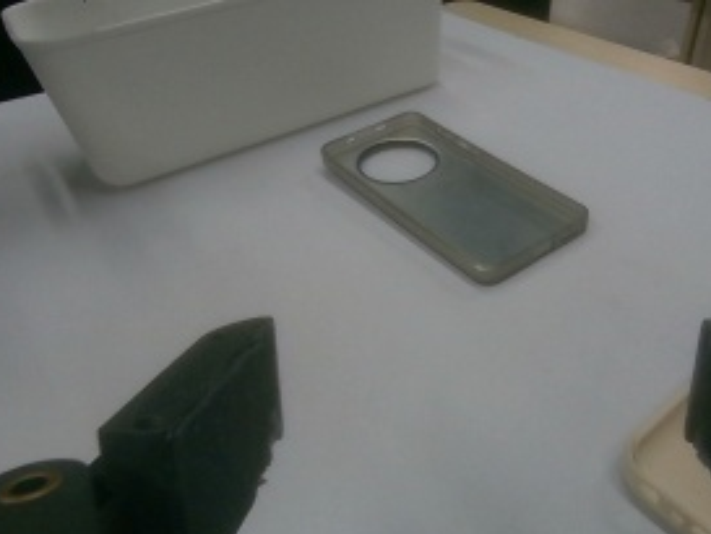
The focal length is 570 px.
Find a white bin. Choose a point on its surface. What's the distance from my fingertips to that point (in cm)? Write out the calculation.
Where the fingertips would meet: pixel (479, 345), depth ≈ 11.2 cm
White bin: pixel (181, 79), depth ≈ 34.0 cm
Forward = object depth - fingertip depth = 34.0 - 11.2 = 22.8 cm
Right of the fingertips ≈ -16.2 cm
Down from the fingertips ≈ -14.7 cm
Distance = sqrt(forward^2 + right^2 + down^2) = sqrt(22.8^2 + (-16.2)^2 + (-14.7)^2) = 31.6 cm
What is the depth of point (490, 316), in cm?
26.4
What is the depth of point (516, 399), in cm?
22.9
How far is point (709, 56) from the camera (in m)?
1.720
